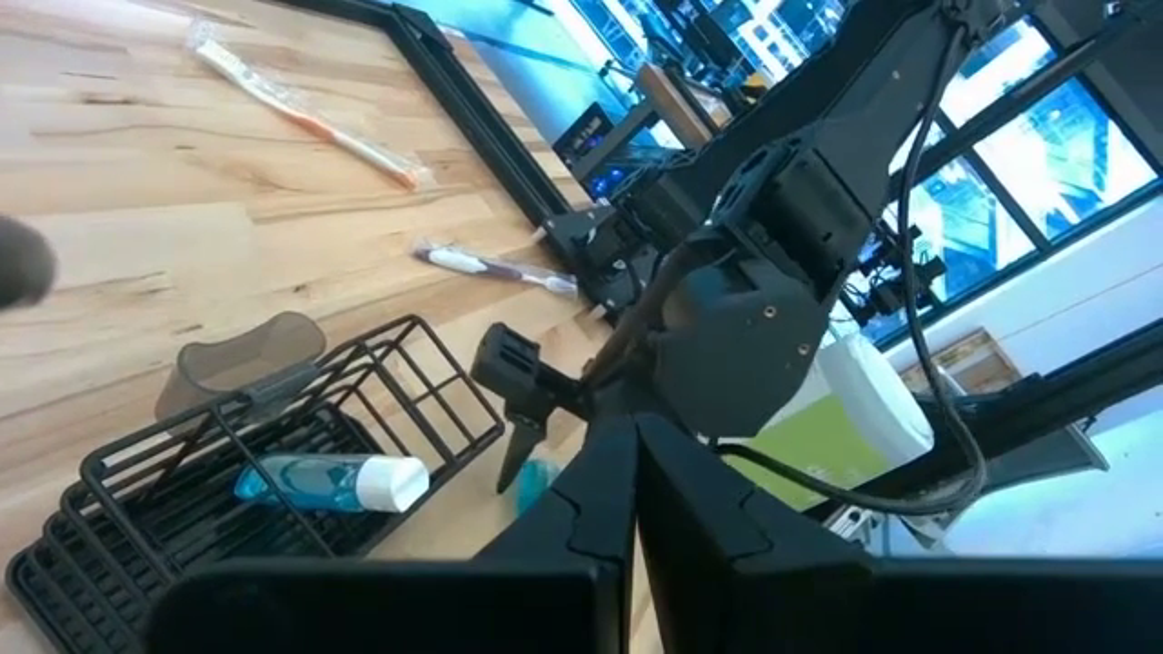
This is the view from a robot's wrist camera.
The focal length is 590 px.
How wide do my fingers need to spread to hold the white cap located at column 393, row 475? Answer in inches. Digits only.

1.1

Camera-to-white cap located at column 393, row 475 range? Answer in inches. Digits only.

9.4

